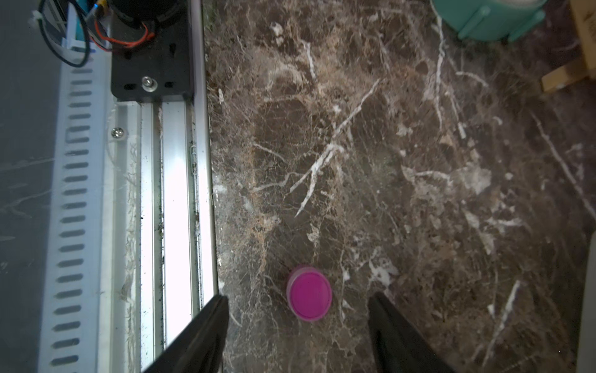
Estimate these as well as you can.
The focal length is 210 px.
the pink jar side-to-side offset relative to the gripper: Right: 0.4 in
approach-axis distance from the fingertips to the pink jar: 1.6 in
